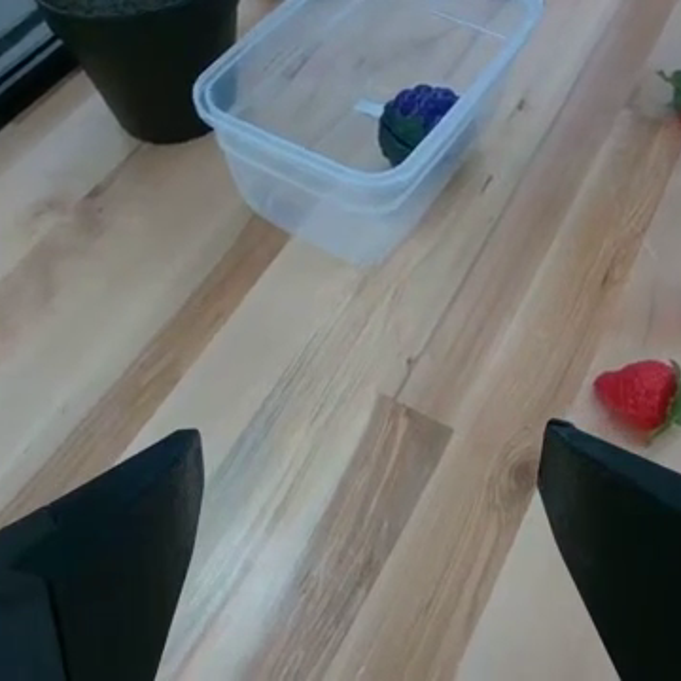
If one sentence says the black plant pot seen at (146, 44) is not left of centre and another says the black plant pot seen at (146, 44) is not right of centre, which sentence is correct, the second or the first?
the second
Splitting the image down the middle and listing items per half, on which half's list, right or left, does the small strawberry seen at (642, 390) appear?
right
